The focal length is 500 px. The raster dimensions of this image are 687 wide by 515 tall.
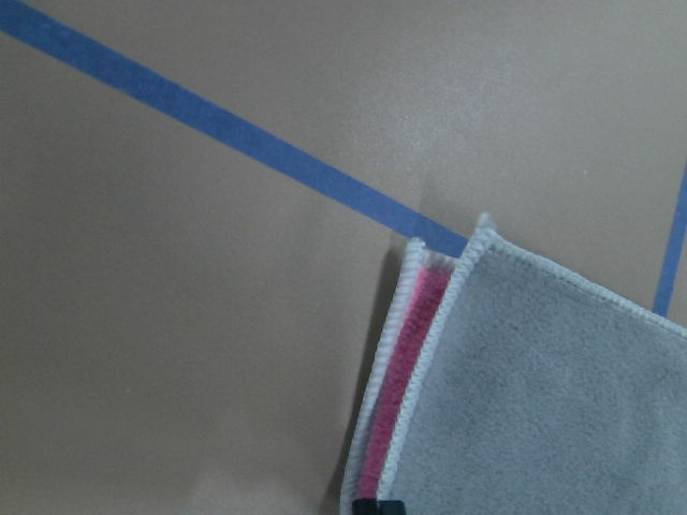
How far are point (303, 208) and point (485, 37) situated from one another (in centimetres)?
10.2

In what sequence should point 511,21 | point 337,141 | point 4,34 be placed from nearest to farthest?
1. point 4,34
2. point 337,141
3. point 511,21

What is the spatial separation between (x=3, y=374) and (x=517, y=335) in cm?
16.9

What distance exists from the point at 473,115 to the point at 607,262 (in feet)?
0.290

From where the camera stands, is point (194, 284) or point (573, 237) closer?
point (194, 284)

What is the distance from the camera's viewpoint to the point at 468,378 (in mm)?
185

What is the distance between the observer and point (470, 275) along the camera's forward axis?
185 mm

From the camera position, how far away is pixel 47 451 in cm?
13.6

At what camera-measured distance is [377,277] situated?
17.4 cm

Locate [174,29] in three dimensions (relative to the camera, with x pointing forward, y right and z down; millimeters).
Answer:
(151, -51, -70)

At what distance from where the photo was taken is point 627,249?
220 millimetres

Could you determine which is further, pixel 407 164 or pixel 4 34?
pixel 407 164

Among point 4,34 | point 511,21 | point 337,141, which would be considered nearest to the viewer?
point 4,34

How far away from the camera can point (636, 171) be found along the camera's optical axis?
224 mm

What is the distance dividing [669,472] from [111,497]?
0.229m

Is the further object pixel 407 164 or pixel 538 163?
pixel 538 163

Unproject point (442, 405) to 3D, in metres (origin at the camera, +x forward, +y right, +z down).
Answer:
(0.182, 0.036, 0.053)

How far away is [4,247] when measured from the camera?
13.3 centimetres

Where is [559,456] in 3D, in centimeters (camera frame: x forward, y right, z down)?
(20.2, 8.8, 8.0)

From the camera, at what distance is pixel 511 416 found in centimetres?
19.2

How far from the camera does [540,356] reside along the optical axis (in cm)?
19.6

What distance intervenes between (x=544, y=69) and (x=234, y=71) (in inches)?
5.05

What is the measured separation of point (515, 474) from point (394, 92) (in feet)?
0.500
